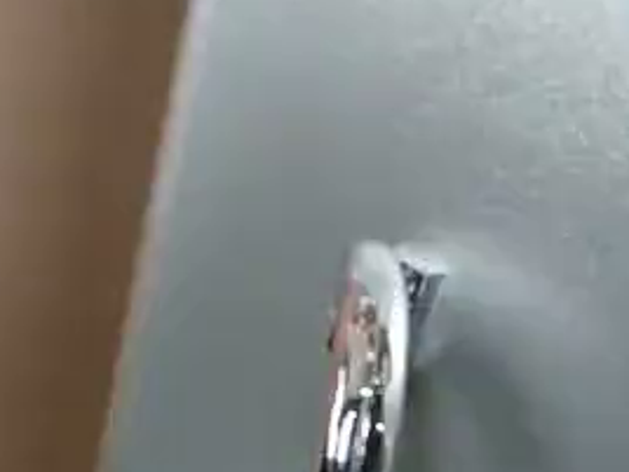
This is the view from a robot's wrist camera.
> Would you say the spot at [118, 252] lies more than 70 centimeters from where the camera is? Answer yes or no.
No.
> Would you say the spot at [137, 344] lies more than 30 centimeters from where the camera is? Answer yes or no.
No.
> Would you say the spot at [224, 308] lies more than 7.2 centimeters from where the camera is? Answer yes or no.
Yes.
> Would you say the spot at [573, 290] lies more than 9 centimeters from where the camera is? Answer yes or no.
Yes.
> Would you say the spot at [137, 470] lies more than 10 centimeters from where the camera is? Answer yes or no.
Yes.
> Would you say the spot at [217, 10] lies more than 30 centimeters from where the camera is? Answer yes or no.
No.
